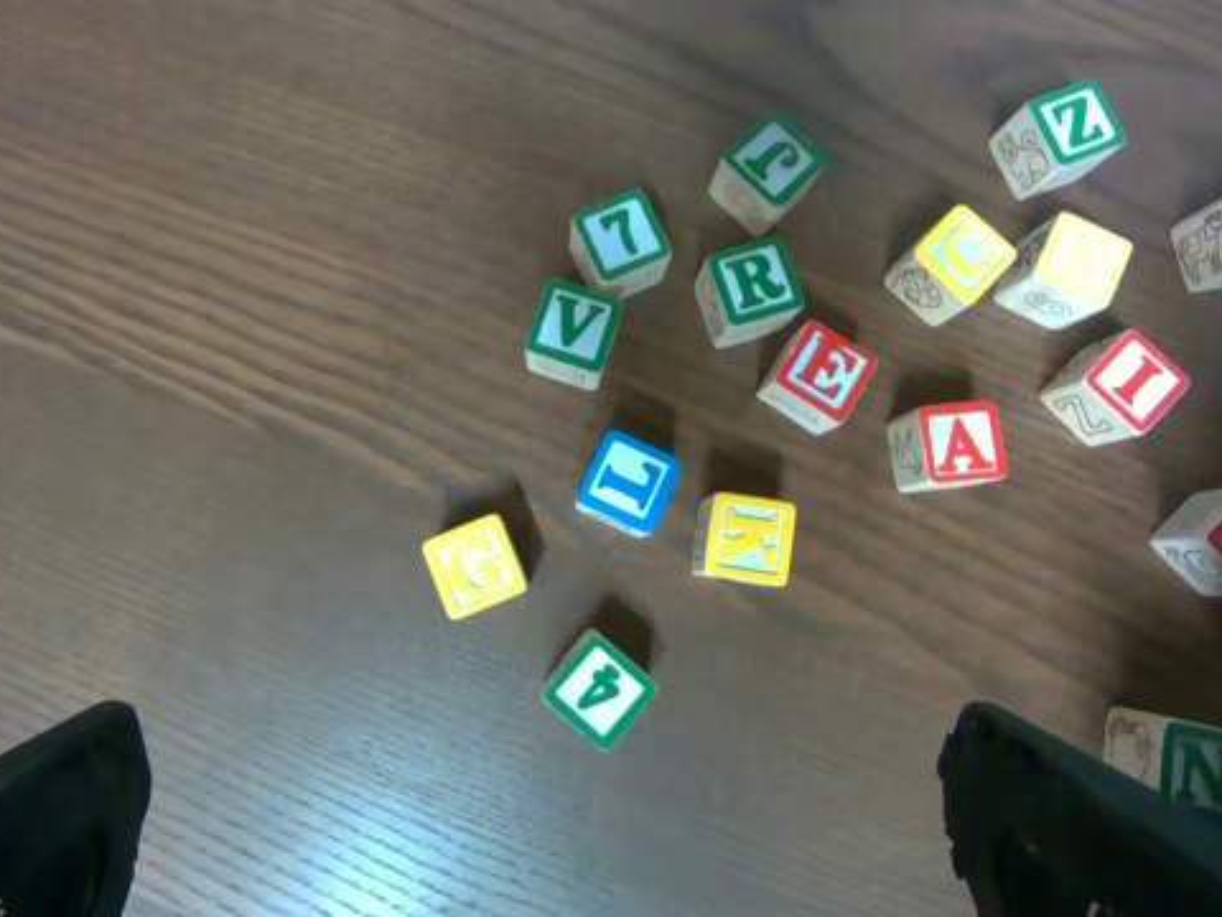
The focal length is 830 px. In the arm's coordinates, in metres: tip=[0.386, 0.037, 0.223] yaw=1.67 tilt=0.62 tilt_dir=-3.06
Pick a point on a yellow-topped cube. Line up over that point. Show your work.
Yellow-topped cube: at (1060, 281)
Spot straight below the gripper: (527, 643)
Error right in the picture ≈ 0.199 m
Error up in the picture ≈ 0.136 m
Picture right, in the arm's axes = (cos(yaw), sin(yaw)) = (cos(1.67), sin(1.67)) = (-0.099, 0.995)
Picture up, in the arm's axes = (-sin(yaw), cos(yaw)) = (-0.995, -0.099)
Move = error right * picture right + error up * picture up = 0.199 * (-0.099, 0.995) + 0.136 * (-0.995, -0.099) = (-0.155, 0.185) m
New position = tip + move = (0.386, 0.037) + (-0.155, 0.185) = (0.231, 0.222) m
Distance to move = sqrt((-0.155)^2 + 0.185^2) = 0.241 m
Already lined up (within 0.02 m)? 0.241 >= 0.02, so no
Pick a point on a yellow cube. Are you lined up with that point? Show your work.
Yellow cube: at (472, 561)
Spot straight below the gripper: (527, 643)
Error right in the picture ≈ -0.020 m
Error up in the picture ≈ 0.030 m
Picture right, in the arm's axes = (cos(yaw), sin(yaw)) = (cos(1.67), sin(1.67)) = (-0.099, 0.995)
Picture up, in the arm's axes = (-sin(yaw), cos(yaw)) = (-0.995, -0.099)
Move = error right * picture right + error up * picture up = -0.020 * (-0.099, 0.995) + 0.030 * (-0.995, -0.099) = (-0.028, -0.023) m
New position = tip + move = (0.386, 0.037) + (-0.028, -0.023) = (0.358, 0.014) m
Distance to move = sqrt((-0.028)^2 + (-0.023)^2) = 0.036 m
Lined up (within 0.02 m)? 0.036 >= 0.02, so no
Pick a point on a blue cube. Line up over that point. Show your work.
Blue cube: at (630, 482)
Spot straight below the gripper: (527, 643)
Error right in the picture ≈ 0.036 m
Error up in the picture ≈ 0.059 m
Picture right, in the arm's axes = (cos(yaw), sin(yaw)) = (cos(1.67), sin(1.67)) = (-0.099, 0.995)
Picture up, in the arm's axes = (-sin(yaw), cos(yaw)) = (-0.995, -0.099)
Move = error right * picture right + error up * picture up = 0.036 * (-0.099, 0.995) + 0.059 * (-0.995, -0.099) = (-0.062, 0.030) m
New position = tip + move = (0.386, 0.037) + (-0.062, 0.030) = (0.324, 0.067) m
Distance to move = sqrt((-0.062)^2 + 0.030^2) = 0.069 m
Already lined up (within 0.02 m)? 0.069 >= 0.02, so no
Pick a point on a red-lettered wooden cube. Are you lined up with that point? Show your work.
Red-lettered wooden cube: at (818, 380)
Spot straight below the gripper: (527, 643)
Error right in the picture ≈ 0.106 m
Error up in the picture ≈ 0.097 m
Picture right, in the arm's axes = (cos(yaw), sin(yaw)) = (cos(1.67), sin(1.67)) = (-0.099, 0.995)
Picture up, in the arm's axes = (-sin(yaw), cos(yaw)) = (-0.995, -0.099)
Move = error right * picture right + error up * picture up = 0.106 * (-0.099, 0.995) + 0.097 * (-0.995, -0.099) = (-0.107, 0.096) m
New position = tip + move = (0.386, 0.037) + (-0.107, 0.096) = (0.279, 0.133) m
Distance to move = sqrt((-0.107)^2 + 0.096^2) = 0.144 m
Lined up (within 0.02 m)? 0.144 >= 0.02, so no
